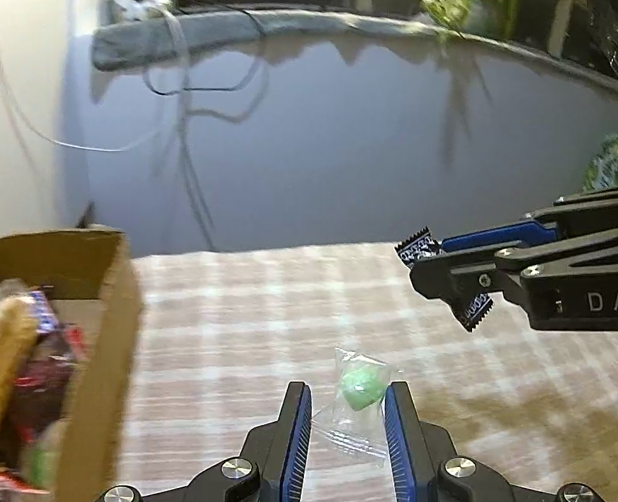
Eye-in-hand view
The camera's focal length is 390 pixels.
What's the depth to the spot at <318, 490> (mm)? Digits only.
177
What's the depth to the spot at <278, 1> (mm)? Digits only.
1054
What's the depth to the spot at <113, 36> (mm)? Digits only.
521
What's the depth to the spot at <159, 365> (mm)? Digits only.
239
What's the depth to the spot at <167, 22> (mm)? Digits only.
532
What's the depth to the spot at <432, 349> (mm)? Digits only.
260
